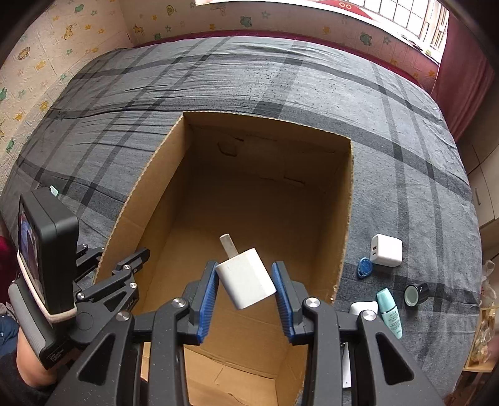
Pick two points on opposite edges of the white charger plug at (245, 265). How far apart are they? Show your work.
Real size ≈ 2.6 cm
Endpoints: (220, 279), (260, 258)
Size in the image = √((260 - 220)² + (279 - 258)²) = 45 px
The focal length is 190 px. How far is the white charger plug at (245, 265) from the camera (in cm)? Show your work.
Depth = focal length × real size / size in the image = 190 × 2.6 / 45 = 11.0 cm
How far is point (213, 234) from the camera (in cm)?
27.0
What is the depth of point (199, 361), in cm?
18.8
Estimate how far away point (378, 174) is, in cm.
29.5
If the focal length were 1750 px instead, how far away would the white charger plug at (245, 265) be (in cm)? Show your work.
Depth = focal length × real size / size in the image = 1750 × 2.6 / 45 = 101.1 cm
